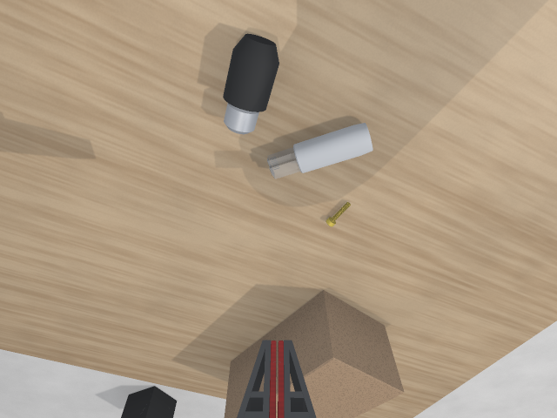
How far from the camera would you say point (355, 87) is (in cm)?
17.2

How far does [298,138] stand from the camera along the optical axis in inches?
7.38

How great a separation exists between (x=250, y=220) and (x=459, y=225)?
0.435 ft

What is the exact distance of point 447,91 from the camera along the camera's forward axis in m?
0.173

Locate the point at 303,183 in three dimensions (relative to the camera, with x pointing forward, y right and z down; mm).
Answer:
(204, 14, -15)

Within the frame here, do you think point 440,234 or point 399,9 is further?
point 440,234

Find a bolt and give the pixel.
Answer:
(332, 219)

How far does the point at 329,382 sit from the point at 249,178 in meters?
0.142

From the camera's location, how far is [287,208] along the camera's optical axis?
8.42 inches

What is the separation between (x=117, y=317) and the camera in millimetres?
274

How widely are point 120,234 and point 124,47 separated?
115 millimetres

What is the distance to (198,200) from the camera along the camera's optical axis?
0.210 m

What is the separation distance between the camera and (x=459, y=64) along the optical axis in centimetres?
16.6

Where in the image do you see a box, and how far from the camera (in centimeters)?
(328, 360), 21.4 centimeters

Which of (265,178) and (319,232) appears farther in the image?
(319,232)

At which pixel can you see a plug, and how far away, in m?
(321, 151), 0.176 m

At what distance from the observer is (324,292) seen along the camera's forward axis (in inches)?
9.99

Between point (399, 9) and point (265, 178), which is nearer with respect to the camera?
point (399, 9)

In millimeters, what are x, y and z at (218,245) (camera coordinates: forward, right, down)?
(231, -39, 24)

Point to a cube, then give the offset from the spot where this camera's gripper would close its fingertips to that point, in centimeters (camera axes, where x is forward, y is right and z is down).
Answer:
(149, 404), offset (20.6, -11.8, 13.3)

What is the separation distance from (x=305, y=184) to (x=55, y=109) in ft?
0.446
